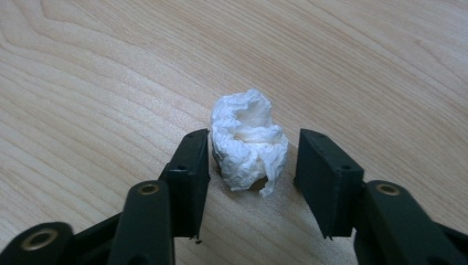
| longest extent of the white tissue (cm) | 3.6 |
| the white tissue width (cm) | 2.4 |
